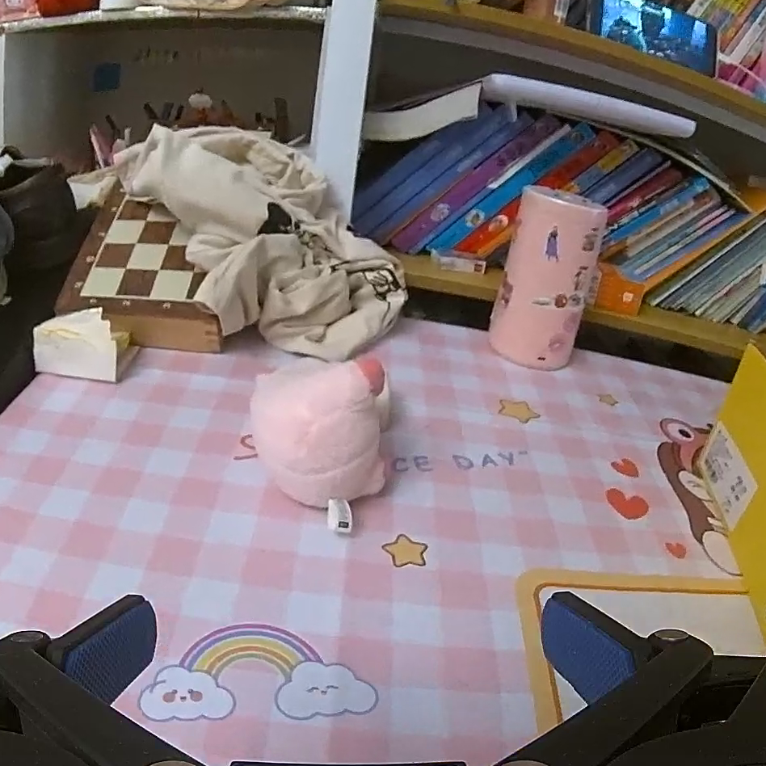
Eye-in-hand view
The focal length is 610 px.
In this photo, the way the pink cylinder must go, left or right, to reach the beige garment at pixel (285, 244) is left.
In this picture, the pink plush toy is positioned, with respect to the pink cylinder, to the left.
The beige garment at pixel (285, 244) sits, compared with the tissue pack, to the right in the photo.
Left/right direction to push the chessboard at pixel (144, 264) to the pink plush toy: right.
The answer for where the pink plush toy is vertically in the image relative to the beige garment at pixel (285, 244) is down.
